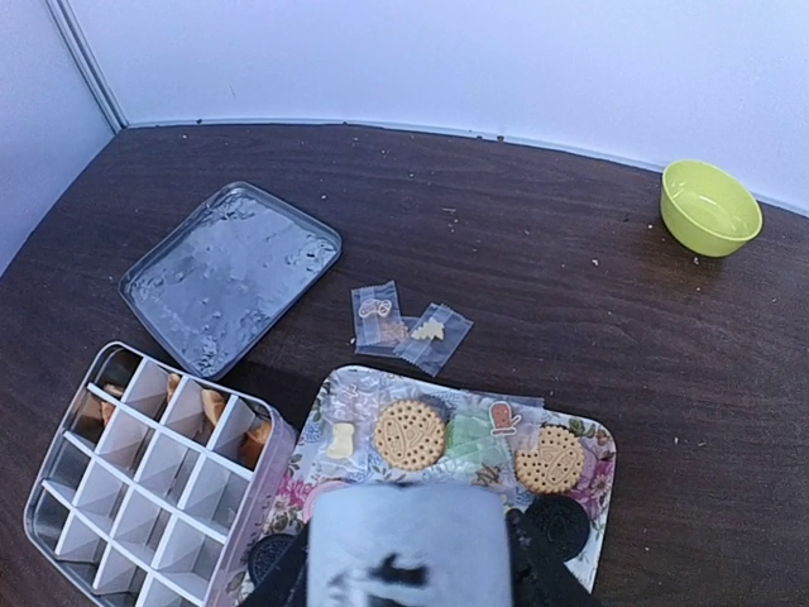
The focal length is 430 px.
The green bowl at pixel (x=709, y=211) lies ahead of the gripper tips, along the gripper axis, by 31.8 centimeters.
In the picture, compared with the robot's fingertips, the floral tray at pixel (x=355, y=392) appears higher.
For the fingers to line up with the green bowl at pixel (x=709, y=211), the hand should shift 31.5 centimeters to the right.
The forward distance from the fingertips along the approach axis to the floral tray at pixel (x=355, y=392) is 18.3 centimeters.
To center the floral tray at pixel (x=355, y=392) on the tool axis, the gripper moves 4.1 centimeters to the left and 9.2 centimeters down.
